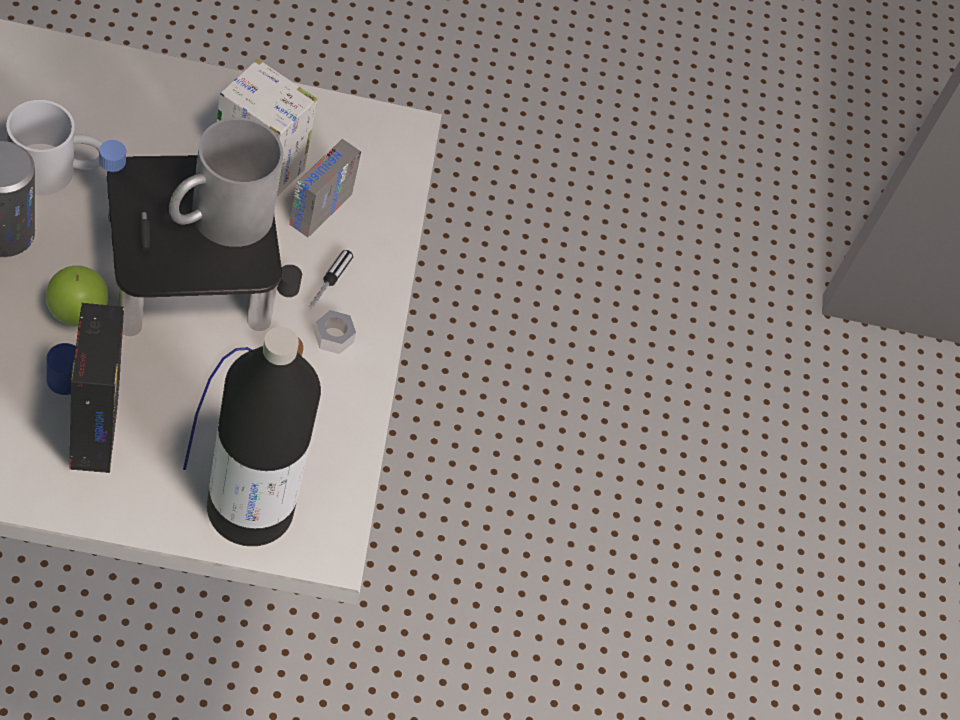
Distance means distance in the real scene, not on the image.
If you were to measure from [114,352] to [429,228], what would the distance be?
1588 millimetres

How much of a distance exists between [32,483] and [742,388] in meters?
1.655

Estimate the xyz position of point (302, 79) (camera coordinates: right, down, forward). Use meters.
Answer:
(-0.318, -0.503, 3.530)

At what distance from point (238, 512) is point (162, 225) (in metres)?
0.332

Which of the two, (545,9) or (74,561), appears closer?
(74,561)

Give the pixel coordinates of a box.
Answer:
(324,188)

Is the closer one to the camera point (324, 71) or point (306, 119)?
point (306, 119)

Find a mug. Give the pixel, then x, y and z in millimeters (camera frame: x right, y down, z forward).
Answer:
(49, 143), at (-474, -239, 2169)

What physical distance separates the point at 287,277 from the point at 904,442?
156.6cm

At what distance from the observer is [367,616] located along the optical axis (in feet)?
9.808

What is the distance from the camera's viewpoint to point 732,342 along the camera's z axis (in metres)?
3.393

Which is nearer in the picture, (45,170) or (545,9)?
(45,170)

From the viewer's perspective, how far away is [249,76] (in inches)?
83.32

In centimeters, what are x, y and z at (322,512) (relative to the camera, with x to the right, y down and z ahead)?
(-16.0, 15.5, 199.5)

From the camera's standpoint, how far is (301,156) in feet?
7.170

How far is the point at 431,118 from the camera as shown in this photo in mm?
2298

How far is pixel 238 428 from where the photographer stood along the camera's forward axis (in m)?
1.784

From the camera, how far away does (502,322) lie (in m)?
3.327

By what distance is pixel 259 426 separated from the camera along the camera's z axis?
1.765 meters
